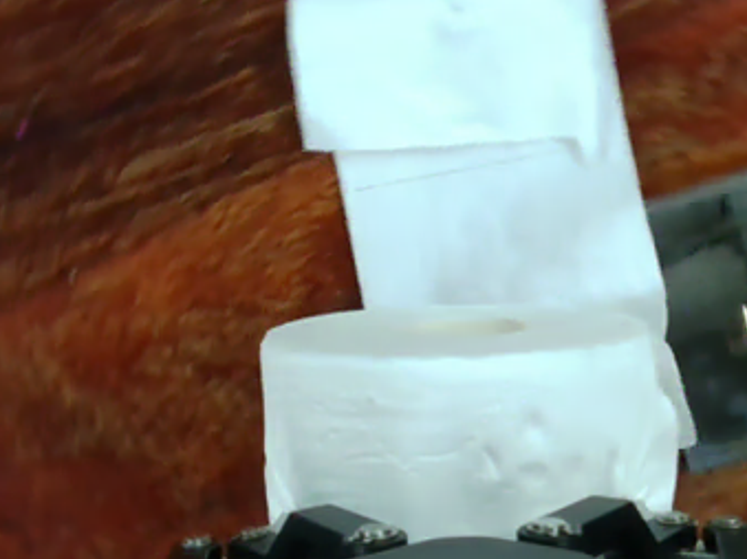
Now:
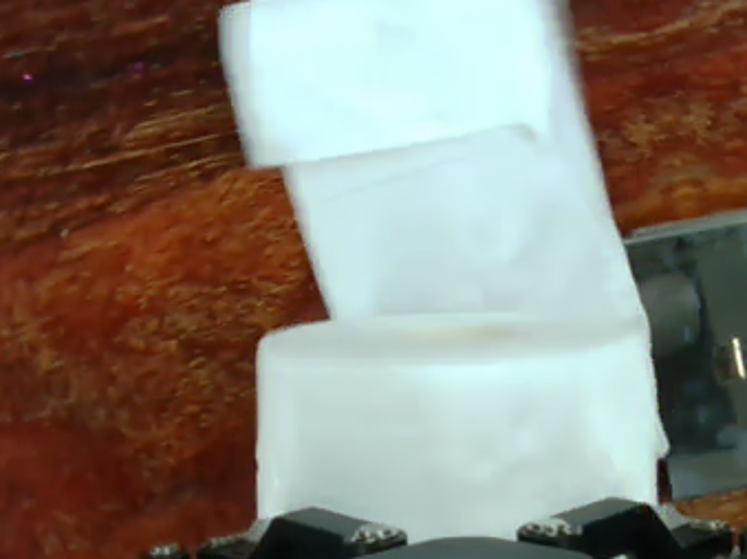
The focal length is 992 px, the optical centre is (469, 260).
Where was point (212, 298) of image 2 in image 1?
[221, 321]
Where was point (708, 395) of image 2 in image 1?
[717, 366]
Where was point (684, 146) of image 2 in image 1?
[663, 120]
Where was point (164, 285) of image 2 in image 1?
[173, 313]
